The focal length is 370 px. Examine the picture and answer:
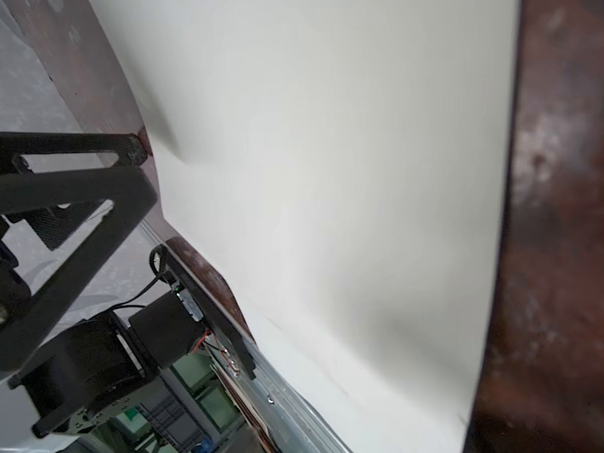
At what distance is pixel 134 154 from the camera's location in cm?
24.6

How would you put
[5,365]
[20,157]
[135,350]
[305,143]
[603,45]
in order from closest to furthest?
[603,45], [305,143], [5,365], [20,157], [135,350]

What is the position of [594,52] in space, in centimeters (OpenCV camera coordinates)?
(2.8, -1.6, 3.2)

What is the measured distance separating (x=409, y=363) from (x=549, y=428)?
3.4 cm

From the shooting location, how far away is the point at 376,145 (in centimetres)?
6.1

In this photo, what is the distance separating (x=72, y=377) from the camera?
0.352 metres

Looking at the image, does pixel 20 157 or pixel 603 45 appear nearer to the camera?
pixel 603 45

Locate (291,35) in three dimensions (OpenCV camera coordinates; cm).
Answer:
(-0.1, -3.0, 6.4)

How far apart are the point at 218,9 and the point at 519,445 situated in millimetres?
107

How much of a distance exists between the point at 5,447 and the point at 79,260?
0.911ft

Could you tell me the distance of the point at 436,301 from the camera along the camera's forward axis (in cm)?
7.1

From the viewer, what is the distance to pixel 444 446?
0.334 ft

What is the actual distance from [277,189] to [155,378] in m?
0.345

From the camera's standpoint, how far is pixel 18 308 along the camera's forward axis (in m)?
0.148

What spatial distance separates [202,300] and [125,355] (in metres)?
0.084

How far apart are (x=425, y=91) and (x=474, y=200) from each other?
1.7cm

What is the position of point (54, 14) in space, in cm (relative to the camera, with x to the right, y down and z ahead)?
(-14.8, -12.1, 25.4)

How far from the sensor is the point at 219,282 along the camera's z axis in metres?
0.291

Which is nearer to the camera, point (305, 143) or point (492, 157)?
point (492, 157)

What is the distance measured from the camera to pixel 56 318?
6.00 inches

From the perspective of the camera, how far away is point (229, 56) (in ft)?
0.279

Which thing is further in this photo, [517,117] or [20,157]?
[20,157]

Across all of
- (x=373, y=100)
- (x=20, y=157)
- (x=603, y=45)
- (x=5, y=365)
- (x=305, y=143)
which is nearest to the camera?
(x=603, y=45)
